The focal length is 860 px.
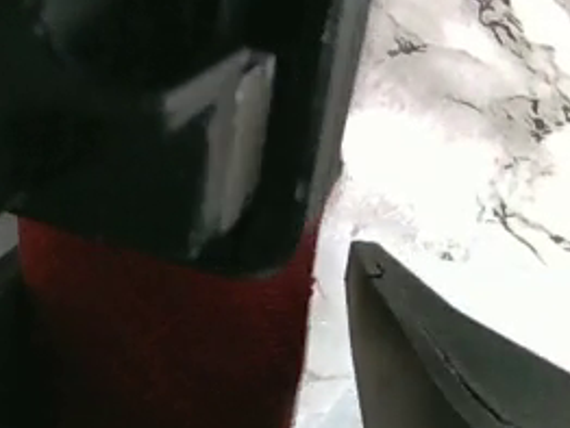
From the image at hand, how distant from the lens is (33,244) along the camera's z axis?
0.405 feet

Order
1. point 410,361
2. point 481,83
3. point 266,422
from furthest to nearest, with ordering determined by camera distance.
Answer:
point 481,83, point 266,422, point 410,361

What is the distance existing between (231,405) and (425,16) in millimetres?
85

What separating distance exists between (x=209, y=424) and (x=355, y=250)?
38 mm

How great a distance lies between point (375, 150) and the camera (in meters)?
0.169

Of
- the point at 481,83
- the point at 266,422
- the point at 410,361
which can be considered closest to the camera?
the point at 410,361

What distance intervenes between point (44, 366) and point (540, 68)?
0.113 m

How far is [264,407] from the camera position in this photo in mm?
130

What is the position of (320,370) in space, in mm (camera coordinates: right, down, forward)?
(7, 31, 177)

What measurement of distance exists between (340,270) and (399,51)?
0.147 ft

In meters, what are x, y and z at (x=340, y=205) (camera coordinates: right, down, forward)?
(0.011, -0.002, 0.169)

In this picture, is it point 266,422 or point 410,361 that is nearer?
point 410,361

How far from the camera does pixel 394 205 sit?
0.568 feet

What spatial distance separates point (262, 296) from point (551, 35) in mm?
92

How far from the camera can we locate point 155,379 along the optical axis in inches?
4.78

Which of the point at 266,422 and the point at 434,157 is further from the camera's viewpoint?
the point at 434,157

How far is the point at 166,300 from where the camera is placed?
0.118 metres

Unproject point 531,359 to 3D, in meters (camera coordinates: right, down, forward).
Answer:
(0.027, 0.016, 0.095)

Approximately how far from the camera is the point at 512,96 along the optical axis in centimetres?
17.5

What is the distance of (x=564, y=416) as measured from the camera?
0.256ft

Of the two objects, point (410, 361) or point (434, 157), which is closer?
point (410, 361)

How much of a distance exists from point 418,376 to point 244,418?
40 millimetres

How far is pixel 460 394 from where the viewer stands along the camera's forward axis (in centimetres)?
8.6
